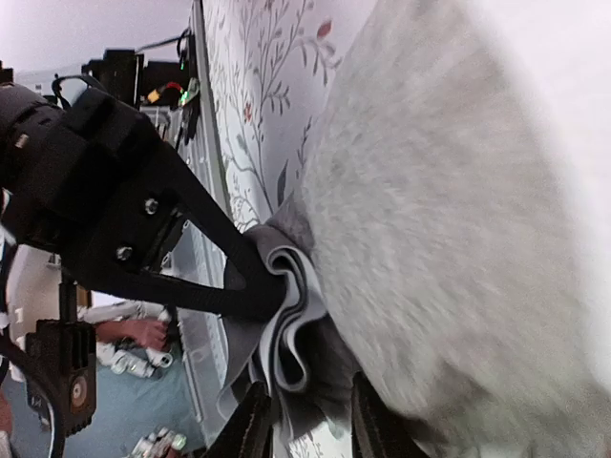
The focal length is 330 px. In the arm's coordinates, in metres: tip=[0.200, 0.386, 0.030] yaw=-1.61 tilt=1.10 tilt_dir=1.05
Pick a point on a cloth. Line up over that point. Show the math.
Cloth: at (272, 352)
Going straight down, the gripper lands at: (361, 377)
Gap right in the image ≈ -0.025 m
Gap up in the image ≈ 0.006 m
Image right, in the arm's axes = (cos(yaw), sin(yaw)) = (cos(-1.61), sin(-1.61)) = (-0.039, -0.999)
Image up, in the arm's axes = (-sin(yaw), cos(yaw)) = (0.999, -0.039)
Move = gap right * image right + gap up * image up = -0.025 * (-0.039, -0.999) + 0.006 * (0.999, -0.039) = (0.007, 0.025) m
Target = tip + move = (0.200, 0.386) + (0.007, 0.025) = (0.207, 0.411) m
Distance to move = sqrt(0.007^2 + 0.025^2) = 0.026 m
Lined up to begin with (within 0.02 m)? 0.026 >= 0.02, so no
